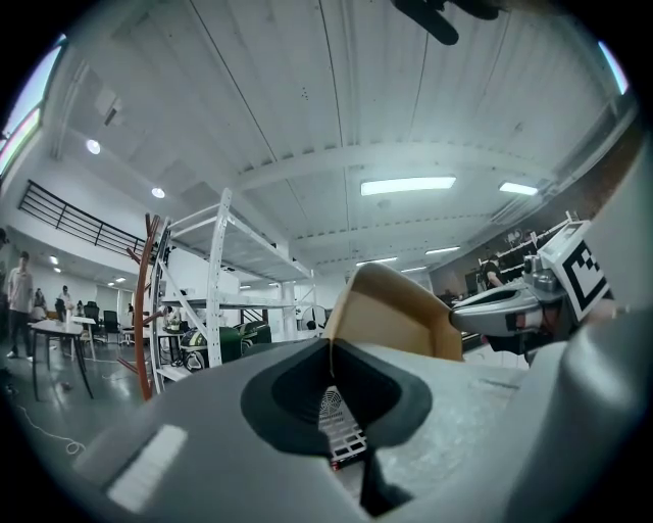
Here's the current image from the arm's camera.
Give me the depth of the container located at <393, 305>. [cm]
roughly 15.9 centimeters
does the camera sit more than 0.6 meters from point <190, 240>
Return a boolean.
true
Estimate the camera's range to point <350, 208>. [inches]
roughly 99.6 inches
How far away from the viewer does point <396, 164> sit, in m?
roughly 1.632 meters
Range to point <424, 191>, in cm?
roughly 213.3 centimeters
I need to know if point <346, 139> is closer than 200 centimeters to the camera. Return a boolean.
true
